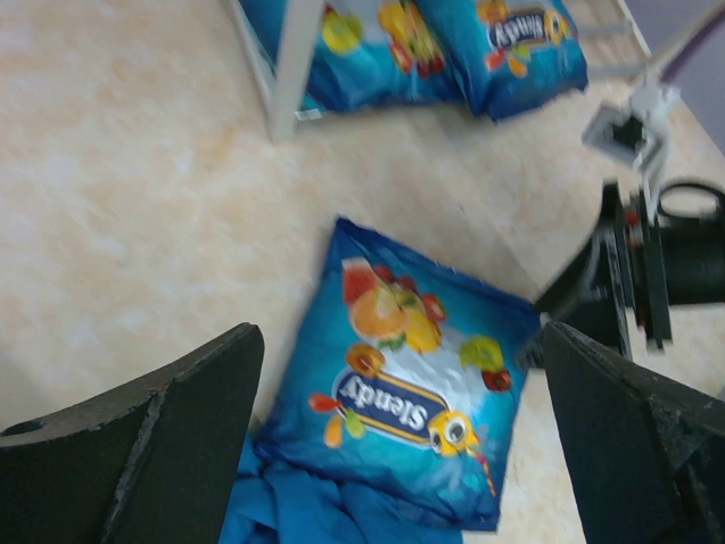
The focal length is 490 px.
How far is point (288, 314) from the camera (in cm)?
38.2
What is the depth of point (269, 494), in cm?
29.5
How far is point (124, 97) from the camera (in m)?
0.389
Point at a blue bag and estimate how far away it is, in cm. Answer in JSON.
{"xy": [392, 419], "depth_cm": 33.8}
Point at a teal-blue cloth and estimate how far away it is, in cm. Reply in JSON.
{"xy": [291, 507], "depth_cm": 29.1}
